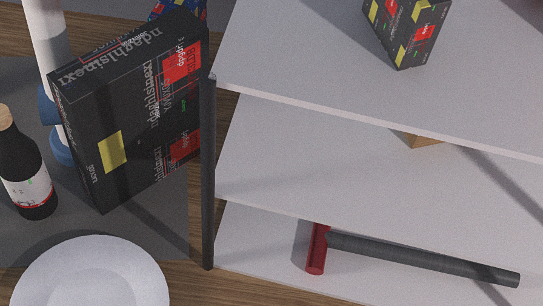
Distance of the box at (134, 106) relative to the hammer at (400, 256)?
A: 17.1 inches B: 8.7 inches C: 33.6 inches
A
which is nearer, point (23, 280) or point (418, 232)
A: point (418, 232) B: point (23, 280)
A
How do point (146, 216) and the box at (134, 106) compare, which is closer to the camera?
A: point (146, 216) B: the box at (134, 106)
B
